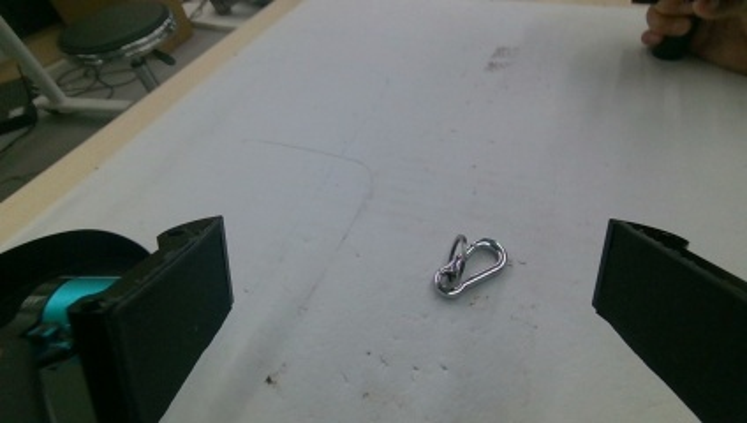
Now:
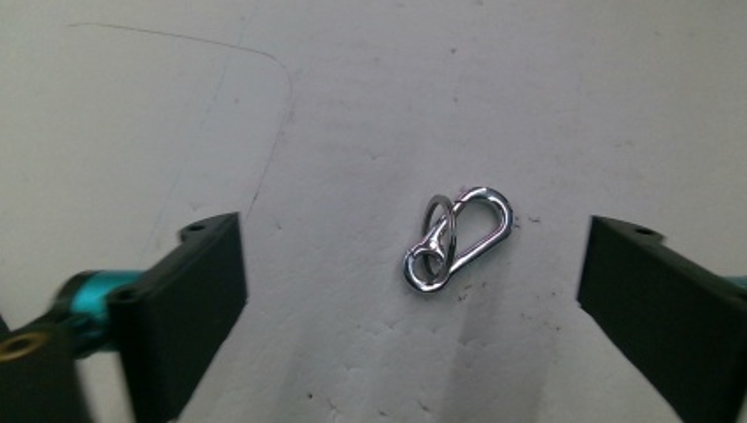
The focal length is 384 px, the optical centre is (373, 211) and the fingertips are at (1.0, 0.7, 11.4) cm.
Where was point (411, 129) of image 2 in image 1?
[445, 207]
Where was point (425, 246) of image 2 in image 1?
[449, 268]
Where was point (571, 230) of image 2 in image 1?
[546, 269]
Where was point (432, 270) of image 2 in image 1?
[453, 283]
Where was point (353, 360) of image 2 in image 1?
[398, 334]
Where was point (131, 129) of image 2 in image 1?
[270, 196]
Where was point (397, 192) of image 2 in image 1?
[434, 240]
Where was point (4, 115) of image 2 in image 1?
[196, 184]
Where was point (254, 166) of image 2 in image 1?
[345, 221]
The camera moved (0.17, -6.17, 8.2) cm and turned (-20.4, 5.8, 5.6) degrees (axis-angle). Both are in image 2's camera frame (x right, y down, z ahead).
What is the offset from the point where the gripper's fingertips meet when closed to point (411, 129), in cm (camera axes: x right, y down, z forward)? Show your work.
Same point in image 1: (445, 207)
Lens distortion: small
With the camera's turn undone = (445, 207) rotated by (20.4, -5.8, -5.6) degrees = (401, 59)
Shift in y = 59 - 129 = -70 px
Pixels from centre = 59 - 211 = -152 px
Depth = (focal length * move down - pixels from centre * move ahead) / shift = (384 * (-6.17) - (-152) * 8.2) / (-70) = (-2369.28 - (-1246.4)) / (-70) = -1122.88 / (-70) = 16.0 cm
Right of the camera = (x - centre x) * depth / focal length = (411 - 373) * 16.0 / 384 = 1.6 cm
Down from the camera = (y - centre y) * depth / focal length = (129 - 211) * 16.0 / 384 = -3.4 cm
From the fingertips = (right, down, depth) - fingertips = (1.6, -3.4, 16.0) - (1.0, 0.7, 11.4) = (0.6, -4.1, 4.6) cm
Between the fingers? no
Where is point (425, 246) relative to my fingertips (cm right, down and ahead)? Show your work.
Same point in image 1: (449, 268)
Lens distortion: small
With the camera's turn undone = (449, 268) rotated by (20.4, -5.8, -5.6) degrees = (408, 124)
Shift in y = 124 - 246 = -122 px
Pixels from centre = 124 - 211 = -87 px
Depth = (focal length * move down - pixels from centre * move ahead) / shift = (384 * (-6.17) - (-87) * 8.2) / (-122) = (-2369.28 - (-713.4)) / (-122) = -1655.88 / (-122) = 13.6 cm
Right of the camera = (x - centre x) * depth / focal length = (425 - 373) * 13.6 / 384 = 1.8 cm
Down from the camera = (y - centre y) * depth / focal length = (246 - 211) * 13.6 / 384 = 1.2 cm
From the fingertips = (right, down, depth) - fingertips = (1.8, 1.2, 13.6) - (1.0, 0.7, 11.4) = (0.8, 0.5, 2.2) cm
Between the fingers? no
